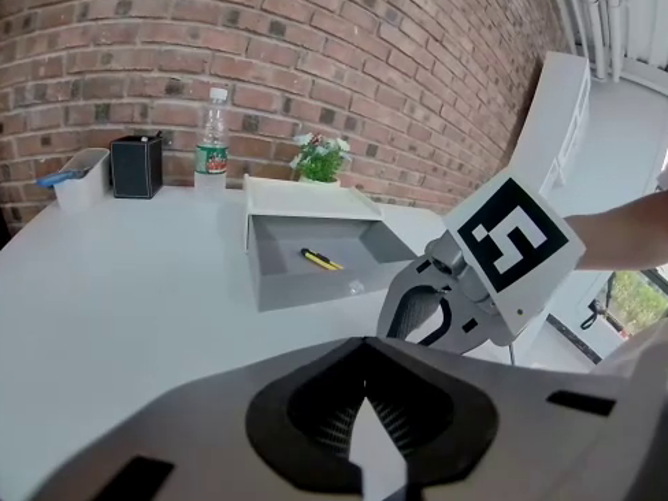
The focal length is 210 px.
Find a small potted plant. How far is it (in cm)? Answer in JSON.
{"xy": [319, 159], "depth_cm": 45.6}
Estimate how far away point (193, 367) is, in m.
0.133
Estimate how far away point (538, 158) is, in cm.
91.2
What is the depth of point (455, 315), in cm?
15.1
